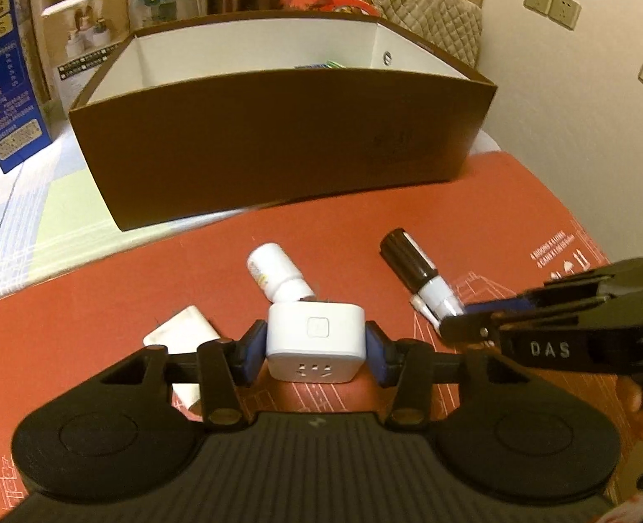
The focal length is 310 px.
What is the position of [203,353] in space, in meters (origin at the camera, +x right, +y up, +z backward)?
(-0.038, -0.030, -0.092)

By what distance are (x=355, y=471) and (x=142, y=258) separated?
0.227m

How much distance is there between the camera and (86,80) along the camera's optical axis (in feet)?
0.998

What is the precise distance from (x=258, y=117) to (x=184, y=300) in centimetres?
13.5

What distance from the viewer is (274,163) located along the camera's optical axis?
22.5cm

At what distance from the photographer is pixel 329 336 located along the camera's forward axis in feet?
0.411

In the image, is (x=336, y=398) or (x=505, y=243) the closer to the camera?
(x=336, y=398)

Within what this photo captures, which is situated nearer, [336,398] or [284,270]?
[336,398]

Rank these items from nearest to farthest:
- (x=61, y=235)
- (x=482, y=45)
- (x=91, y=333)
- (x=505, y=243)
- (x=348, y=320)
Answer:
(x=348, y=320)
(x=91, y=333)
(x=61, y=235)
(x=505, y=243)
(x=482, y=45)

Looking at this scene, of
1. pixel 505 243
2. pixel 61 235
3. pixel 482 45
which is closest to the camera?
pixel 61 235

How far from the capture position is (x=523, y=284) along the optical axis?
0.791 ft

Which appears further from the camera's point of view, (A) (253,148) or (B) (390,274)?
(B) (390,274)

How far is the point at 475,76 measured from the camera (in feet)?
0.777

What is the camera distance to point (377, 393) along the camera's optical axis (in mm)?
180

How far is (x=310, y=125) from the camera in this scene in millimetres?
206

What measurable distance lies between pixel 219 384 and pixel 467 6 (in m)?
0.938

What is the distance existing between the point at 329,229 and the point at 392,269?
61mm

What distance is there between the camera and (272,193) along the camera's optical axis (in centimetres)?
25.2

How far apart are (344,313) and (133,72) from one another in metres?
0.363

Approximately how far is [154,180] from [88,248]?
92 mm

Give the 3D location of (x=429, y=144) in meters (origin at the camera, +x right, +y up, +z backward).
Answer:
(0.098, 0.105, -0.258)

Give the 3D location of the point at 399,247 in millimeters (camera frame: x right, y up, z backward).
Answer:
(57, 10, -222)

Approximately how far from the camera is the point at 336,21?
1.095 ft
